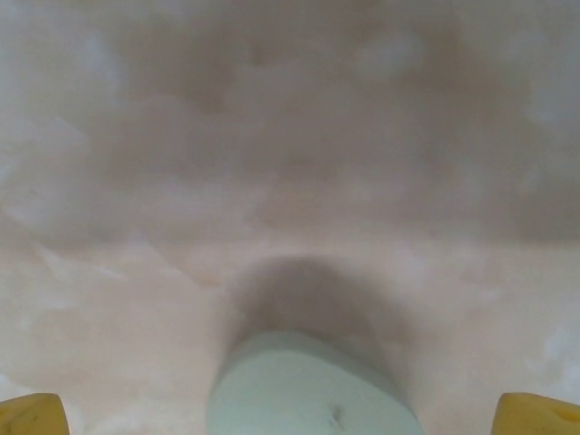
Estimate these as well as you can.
1. Given 30 cm, is the mint case located at <315, 425> nearer the camera than that? Answer yes or no.
yes
2. Range to the surface at <187, 404>?
13.5 cm
3. How far is the surface at <230, 350> from me, looking through this camera?
13.5 cm
4. Measure how far the mint case located at <315, 425> and the surface at <187, 404> are from each other.
4.6 cm
